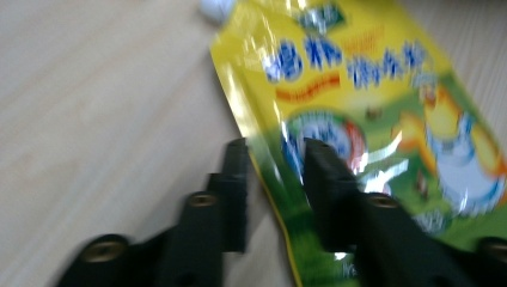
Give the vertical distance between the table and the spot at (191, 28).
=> 0.0 inches
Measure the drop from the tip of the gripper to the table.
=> 1.0 inches
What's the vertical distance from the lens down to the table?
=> 5.3 inches
